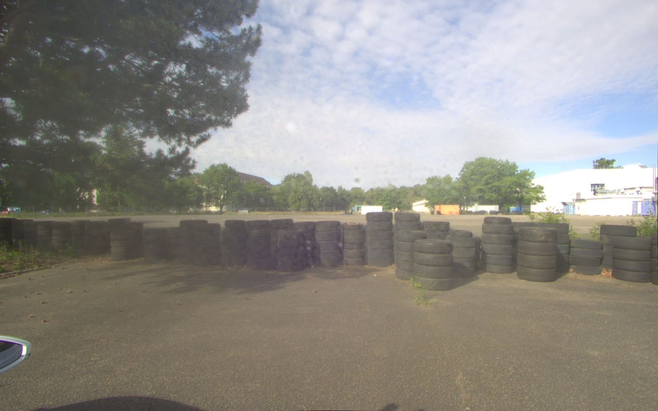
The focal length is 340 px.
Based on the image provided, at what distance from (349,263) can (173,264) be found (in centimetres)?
474

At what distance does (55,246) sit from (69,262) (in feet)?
7.45

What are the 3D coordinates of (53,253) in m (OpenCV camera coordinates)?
(-7.99, 1.17, 9.74)

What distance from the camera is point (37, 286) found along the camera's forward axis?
20.9 ft

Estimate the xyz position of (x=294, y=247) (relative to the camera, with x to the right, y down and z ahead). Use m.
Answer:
(-0.80, 0.78, 7.77)

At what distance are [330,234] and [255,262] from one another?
1935 mm

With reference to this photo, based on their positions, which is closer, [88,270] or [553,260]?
[553,260]

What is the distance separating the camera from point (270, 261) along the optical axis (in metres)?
8.08

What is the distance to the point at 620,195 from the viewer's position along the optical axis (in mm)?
67966

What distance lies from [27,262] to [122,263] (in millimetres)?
2013

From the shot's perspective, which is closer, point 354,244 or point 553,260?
point 553,260

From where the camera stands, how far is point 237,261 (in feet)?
28.7

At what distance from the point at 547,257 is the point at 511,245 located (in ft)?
3.04

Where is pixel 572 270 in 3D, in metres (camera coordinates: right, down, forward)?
(5.60, 1.30, 7.77)

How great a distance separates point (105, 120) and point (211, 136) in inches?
212

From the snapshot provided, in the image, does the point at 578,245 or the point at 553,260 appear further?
the point at 578,245

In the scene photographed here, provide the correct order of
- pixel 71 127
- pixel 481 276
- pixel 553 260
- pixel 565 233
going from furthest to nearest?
pixel 565 233 → pixel 481 276 → pixel 553 260 → pixel 71 127

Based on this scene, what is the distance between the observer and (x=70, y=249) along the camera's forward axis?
10341 mm

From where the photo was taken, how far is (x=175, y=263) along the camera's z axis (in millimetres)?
9089

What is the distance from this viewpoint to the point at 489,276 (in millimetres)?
7199

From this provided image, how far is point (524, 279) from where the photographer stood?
22.3 feet

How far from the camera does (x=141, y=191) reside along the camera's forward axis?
11.9 metres

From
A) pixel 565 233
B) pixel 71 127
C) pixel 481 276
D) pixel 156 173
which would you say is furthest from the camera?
pixel 156 173
